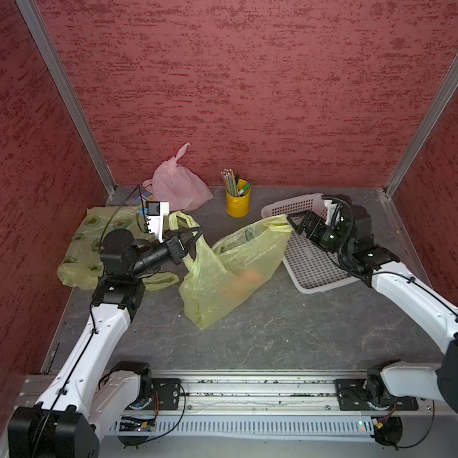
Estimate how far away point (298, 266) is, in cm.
99.5
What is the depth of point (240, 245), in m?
0.805
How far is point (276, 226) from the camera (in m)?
0.779
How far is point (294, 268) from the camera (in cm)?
98.7
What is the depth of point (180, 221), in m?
1.093
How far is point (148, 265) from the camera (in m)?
0.628
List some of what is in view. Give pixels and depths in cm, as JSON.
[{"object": "yellow pencil cup", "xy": [235, 206], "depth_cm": 107.8}, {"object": "pencils in cup", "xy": [235, 185], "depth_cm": 105.8}, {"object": "peach in basket", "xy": [235, 288], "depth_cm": 77.1}]
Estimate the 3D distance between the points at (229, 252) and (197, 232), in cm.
14.2
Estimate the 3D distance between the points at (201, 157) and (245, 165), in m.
0.175
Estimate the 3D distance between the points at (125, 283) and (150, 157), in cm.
67.5
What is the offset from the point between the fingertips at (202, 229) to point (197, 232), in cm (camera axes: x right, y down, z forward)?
-1.1, 0.5, -0.6
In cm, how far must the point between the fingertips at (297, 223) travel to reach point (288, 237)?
5.4
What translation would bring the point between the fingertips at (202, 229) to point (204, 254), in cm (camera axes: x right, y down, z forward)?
0.6, 6.1, 0.7
